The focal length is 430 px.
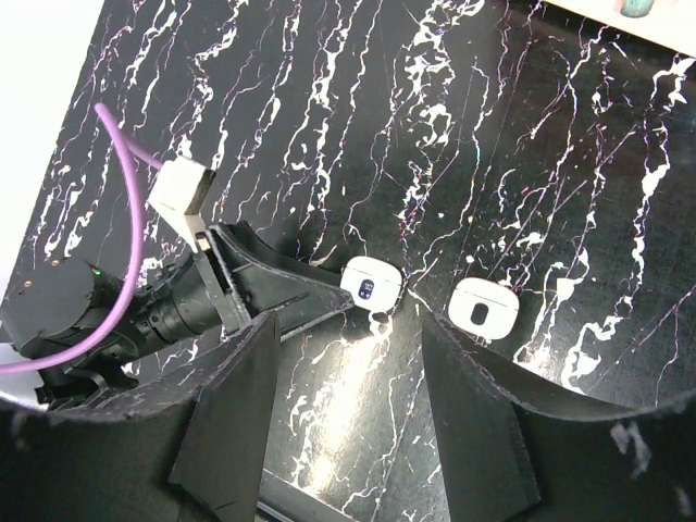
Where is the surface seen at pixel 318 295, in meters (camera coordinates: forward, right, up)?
(0.327, -0.026, -0.023)

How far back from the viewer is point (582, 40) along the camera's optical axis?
369 millimetres

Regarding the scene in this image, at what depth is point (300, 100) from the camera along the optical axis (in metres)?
0.464

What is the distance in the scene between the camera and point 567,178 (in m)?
0.359

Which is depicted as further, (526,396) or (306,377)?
(306,377)

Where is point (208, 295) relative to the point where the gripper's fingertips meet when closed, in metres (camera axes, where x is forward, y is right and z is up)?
(0.170, -0.106, -0.003)

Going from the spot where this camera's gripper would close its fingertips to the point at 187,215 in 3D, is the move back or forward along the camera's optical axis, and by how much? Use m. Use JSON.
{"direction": "forward", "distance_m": 0.170}

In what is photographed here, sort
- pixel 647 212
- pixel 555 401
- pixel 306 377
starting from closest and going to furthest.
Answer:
pixel 555 401
pixel 647 212
pixel 306 377

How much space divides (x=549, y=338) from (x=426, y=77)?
269 millimetres

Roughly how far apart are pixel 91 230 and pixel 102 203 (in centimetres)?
3.7

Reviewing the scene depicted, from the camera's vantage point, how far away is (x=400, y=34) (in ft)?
1.418

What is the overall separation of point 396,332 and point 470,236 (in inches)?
4.31

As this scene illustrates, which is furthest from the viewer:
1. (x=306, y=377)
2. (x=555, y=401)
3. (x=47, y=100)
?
(x=47, y=100)

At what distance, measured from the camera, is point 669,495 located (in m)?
0.038

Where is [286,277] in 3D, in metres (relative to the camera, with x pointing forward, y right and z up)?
(0.320, -0.049, -0.009)

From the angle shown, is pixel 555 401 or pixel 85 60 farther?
pixel 85 60

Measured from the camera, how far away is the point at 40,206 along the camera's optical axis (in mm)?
594

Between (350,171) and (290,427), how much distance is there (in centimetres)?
26.2

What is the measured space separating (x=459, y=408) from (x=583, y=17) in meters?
0.413

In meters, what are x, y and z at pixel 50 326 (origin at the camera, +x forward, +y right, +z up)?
(0.269, -0.193, -0.039)

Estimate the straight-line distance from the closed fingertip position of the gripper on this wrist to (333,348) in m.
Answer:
0.270

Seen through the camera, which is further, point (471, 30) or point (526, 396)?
point (471, 30)

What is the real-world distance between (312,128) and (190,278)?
21.8 cm

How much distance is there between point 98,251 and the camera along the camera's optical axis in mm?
542

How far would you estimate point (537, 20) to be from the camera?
385 mm

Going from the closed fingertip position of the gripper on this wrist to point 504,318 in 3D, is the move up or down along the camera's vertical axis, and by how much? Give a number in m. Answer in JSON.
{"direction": "down", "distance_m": 0.023}

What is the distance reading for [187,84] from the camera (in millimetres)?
527
